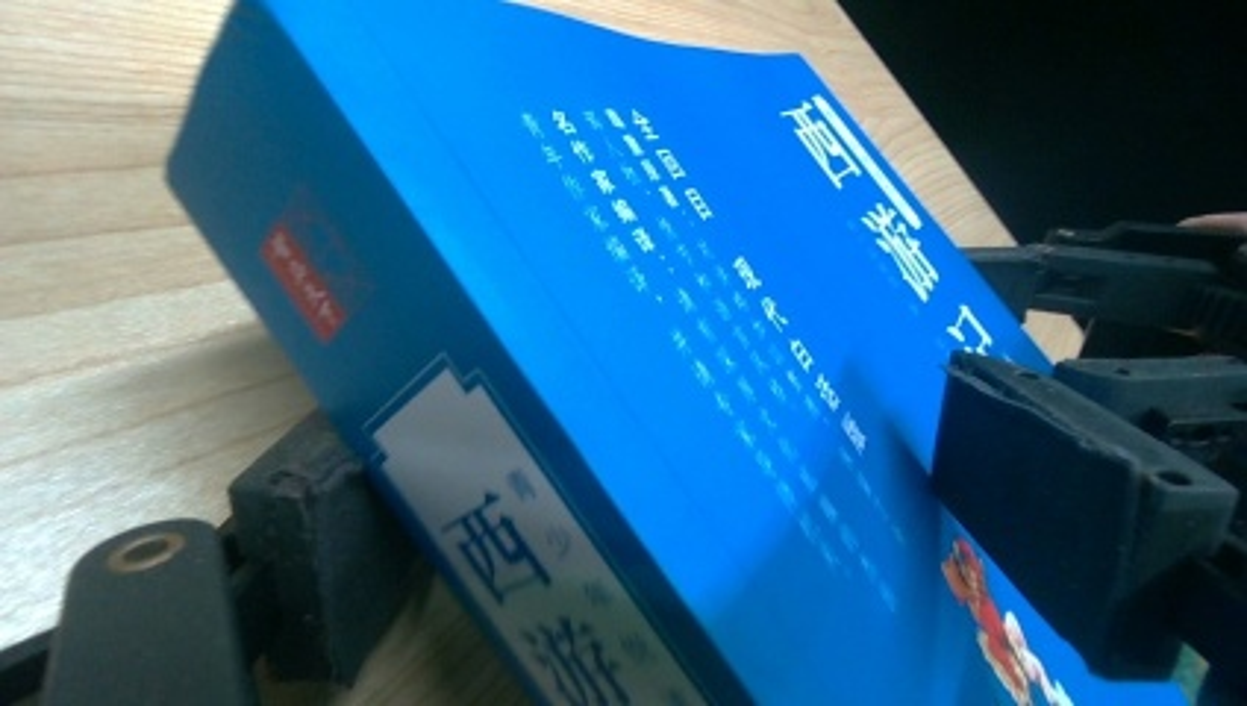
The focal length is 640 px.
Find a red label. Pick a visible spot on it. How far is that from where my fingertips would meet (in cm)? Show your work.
Where the fingertips would meet: at (679, 395), depth ≈ 11.4 cm
Red label: at (283, 254), depth ≈ 6.0 cm
Forward = object depth − fingertip depth = 6.0 − 11.4 = -5.4 cm
Right of the fingertips ≈ -4.2 cm
Down from the fingertips ≈ -1.7 cm
Straight-line distance = √(forward² + right² + down²) = √((-5.4)² + (-4.2)² + (-1.7)²) = 7.0 cm
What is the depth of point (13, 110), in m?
0.091
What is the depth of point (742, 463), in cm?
7.2
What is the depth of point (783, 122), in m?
0.143
